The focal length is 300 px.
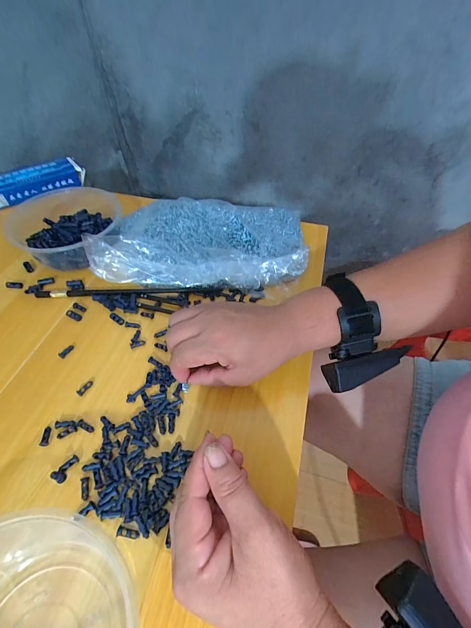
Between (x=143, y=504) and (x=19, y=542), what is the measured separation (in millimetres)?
83

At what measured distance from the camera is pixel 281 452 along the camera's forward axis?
0.876 ft

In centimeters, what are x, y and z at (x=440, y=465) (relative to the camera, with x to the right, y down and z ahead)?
(16.2, 12.0, 23.5)

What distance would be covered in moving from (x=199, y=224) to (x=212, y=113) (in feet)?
1.550

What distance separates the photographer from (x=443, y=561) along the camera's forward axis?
0.210 m

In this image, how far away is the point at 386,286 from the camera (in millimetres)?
267

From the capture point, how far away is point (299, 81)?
2.003 feet

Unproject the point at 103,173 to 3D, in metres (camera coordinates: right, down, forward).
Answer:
(-0.360, -0.382, 0.810)

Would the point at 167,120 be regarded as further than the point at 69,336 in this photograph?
Yes

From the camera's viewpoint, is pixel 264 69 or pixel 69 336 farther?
pixel 264 69

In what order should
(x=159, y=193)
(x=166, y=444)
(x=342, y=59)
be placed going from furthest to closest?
1. (x=159, y=193)
2. (x=342, y=59)
3. (x=166, y=444)

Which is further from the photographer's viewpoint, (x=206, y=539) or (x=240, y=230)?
(x=240, y=230)

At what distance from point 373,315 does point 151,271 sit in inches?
9.96

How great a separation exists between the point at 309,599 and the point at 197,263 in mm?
326

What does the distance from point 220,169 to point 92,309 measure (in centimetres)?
62.4

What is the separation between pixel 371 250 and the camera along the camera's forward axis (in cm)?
88.6

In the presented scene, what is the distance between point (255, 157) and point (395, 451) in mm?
740

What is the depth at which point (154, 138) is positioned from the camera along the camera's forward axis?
809 millimetres

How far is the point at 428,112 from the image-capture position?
626mm

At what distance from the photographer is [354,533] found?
0.621 meters

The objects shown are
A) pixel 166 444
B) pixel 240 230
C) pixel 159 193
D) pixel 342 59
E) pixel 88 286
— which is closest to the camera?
pixel 166 444

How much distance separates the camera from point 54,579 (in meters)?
0.211

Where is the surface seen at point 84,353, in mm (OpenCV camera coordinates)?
(-166, 43, 327)
